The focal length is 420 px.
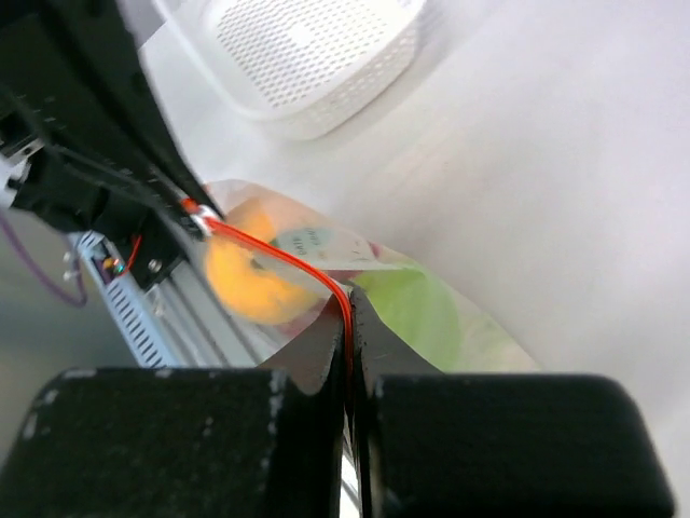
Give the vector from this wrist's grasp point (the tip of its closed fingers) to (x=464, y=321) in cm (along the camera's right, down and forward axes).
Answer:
(9.9, 3.4, 21.2)

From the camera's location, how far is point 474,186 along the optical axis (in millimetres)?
412

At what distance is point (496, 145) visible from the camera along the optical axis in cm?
41.7

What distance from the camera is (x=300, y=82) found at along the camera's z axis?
507 mm

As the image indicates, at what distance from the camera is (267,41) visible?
0.545m

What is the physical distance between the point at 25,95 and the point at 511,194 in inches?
14.46

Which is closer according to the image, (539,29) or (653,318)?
(653,318)

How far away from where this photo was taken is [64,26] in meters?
0.144

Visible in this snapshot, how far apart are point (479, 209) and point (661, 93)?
194 mm

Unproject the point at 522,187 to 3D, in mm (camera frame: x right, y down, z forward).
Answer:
(163, -71, 397)

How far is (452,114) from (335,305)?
14.34 inches

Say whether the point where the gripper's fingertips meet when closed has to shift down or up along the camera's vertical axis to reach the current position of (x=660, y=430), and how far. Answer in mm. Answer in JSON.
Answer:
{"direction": "down", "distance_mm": 110}

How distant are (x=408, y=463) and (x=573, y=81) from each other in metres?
0.478

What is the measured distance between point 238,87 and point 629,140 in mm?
438

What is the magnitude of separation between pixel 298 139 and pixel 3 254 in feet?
1.533

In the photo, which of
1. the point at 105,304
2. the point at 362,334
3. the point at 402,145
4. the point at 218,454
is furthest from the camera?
the point at 105,304

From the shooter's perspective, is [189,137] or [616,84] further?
[189,137]

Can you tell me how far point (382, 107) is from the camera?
18.44 inches

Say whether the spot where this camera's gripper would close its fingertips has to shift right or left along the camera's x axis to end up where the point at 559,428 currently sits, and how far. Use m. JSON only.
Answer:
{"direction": "right", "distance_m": 0.017}

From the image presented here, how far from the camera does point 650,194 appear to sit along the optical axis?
0.361m

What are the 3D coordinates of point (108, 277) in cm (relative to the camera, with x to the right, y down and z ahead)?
(-29.8, 2.0, 51.6)

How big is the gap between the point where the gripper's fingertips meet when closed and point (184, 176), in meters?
0.113

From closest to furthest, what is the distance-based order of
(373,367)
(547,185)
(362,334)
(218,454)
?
(218,454) → (373,367) → (362,334) → (547,185)

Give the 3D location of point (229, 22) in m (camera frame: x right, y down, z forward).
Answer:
(-0.168, -0.333, 0.581)

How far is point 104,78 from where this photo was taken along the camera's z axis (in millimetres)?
163

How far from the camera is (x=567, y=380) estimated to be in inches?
1.36

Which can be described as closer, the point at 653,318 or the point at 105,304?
the point at 653,318
